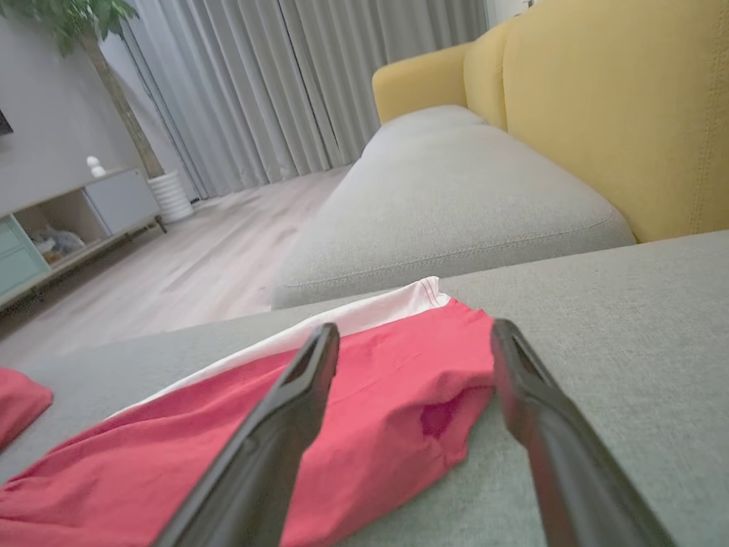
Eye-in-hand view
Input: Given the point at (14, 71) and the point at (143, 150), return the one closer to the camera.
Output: the point at (14, 71)
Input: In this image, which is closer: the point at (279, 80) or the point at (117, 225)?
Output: the point at (117, 225)
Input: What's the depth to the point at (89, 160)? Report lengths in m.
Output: 2.72 meters
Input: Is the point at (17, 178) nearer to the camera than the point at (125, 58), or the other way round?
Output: the point at (17, 178)
